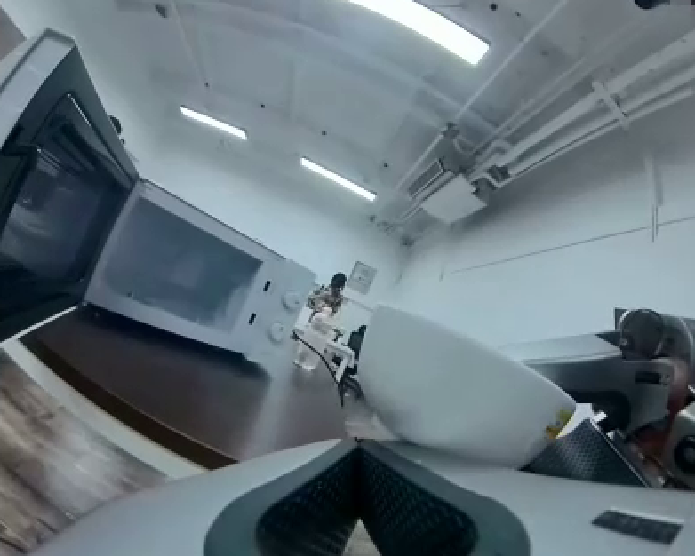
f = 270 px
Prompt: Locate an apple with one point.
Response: not in the image

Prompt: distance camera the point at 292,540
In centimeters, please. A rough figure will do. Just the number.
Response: 6

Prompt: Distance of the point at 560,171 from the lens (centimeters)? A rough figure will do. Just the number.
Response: 204

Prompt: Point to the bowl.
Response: 457,384

